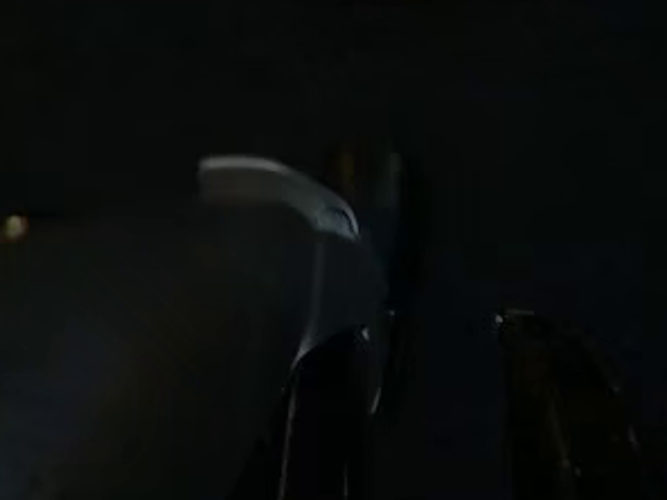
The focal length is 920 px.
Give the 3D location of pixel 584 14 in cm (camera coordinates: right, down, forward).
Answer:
(17.2, -16.2, 61.3)

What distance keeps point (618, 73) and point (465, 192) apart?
13.3cm

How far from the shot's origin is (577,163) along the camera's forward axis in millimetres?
626

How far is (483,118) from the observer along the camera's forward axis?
24.84 inches

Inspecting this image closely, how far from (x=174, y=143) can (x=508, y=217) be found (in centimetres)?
24.3

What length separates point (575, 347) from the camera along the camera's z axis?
98 millimetres

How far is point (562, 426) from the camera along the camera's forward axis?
8.4 cm

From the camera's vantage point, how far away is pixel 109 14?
2.141 feet

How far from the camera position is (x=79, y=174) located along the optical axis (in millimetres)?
670

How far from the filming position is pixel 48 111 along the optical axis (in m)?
0.669

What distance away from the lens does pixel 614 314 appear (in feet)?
2.078

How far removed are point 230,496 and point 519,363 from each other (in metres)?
0.033

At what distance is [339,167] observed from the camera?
635 millimetres

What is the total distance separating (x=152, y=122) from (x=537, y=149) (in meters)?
0.275

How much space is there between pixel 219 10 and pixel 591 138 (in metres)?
0.276

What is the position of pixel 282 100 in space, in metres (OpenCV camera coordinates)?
(-0.036, -0.107, 0.646)

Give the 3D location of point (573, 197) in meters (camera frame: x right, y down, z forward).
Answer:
(0.167, -0.037, 0.629)

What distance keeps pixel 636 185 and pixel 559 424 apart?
1.883ft
